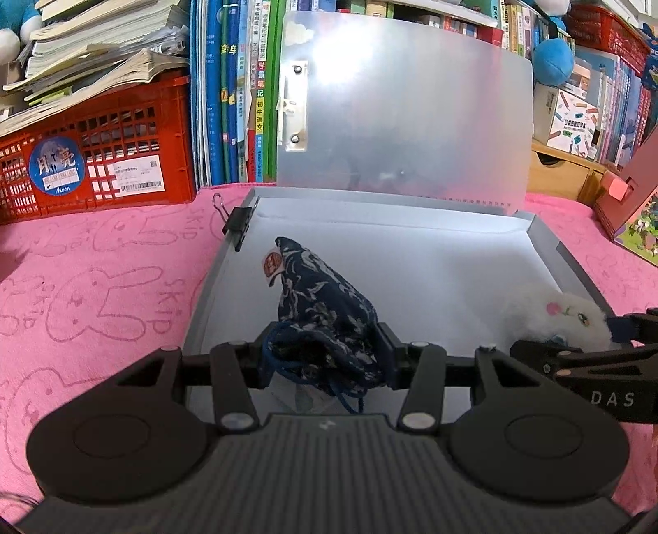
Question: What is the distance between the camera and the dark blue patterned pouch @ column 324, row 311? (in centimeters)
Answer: 13.4 centimeters

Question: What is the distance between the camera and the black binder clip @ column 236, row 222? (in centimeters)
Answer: 22.2 centimeters

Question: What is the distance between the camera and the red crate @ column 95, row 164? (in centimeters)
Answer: 26.5 centimeters

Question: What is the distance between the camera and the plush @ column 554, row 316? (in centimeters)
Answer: 14.6 centimeters

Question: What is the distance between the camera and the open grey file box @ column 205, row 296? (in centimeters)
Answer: 16.4 centimeters

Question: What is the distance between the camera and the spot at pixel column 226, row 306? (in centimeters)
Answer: 18.2 centimeters

